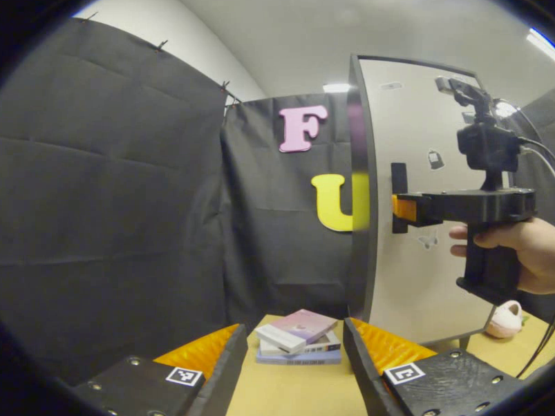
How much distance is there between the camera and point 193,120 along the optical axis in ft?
3.377

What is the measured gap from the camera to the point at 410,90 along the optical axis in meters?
0.404

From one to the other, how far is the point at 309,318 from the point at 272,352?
0.717 ft

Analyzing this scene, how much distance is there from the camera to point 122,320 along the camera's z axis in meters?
0.562

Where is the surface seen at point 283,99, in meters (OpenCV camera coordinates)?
(0.033, -0.818, 1.303)

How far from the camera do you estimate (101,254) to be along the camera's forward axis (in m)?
0.559

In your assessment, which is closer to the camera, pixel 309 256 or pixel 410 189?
pixel 410 189

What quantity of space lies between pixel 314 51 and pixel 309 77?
574 millimetres

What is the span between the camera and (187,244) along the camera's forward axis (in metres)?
0.940

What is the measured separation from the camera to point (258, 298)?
1079 millimetres

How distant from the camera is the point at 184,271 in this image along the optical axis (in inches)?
35.29

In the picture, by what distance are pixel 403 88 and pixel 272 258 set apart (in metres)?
0.987

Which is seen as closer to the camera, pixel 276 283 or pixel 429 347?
pixel 429 347

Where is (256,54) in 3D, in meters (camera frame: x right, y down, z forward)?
(-0.297, -2.151, 2.114)

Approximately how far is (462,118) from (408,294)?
1.663ft

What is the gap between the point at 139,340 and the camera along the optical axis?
59.1cm

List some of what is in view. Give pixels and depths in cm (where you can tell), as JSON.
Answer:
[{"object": "handle", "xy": [398, 178], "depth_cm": 38.3}, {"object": "cabinet", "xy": [434, 282], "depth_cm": 37.8}, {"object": "pink plush toy", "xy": [504, 319]}, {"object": "wooden table", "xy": [289, 405]}]

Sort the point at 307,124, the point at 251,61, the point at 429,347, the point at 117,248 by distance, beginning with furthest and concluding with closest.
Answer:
the point at 251,61, the point at 307,124, the point at 117,248, the point at 429,347
